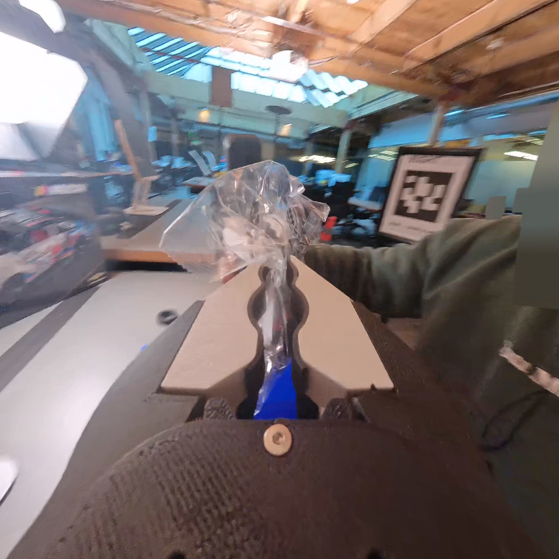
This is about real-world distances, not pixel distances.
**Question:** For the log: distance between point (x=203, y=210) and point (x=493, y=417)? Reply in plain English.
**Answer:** The distance of point (x=203, y=210) from point (x=493, y=417) is about 0.358 m.

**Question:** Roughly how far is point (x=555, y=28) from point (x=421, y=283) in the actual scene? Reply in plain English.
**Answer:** The distance separating point (x=555, y=28) and point (x=421, y=283) is roughly 5.941 m.

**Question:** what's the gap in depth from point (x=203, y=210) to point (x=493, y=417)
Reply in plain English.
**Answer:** Taking point (x=203, y=210) as the reference, point (x=493, y=417) is farther away by 0.124 m.

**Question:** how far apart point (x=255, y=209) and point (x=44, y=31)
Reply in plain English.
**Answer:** As the crow flies, point (x=255, y=209) to point (x=44, y=31) is 0.454 m.

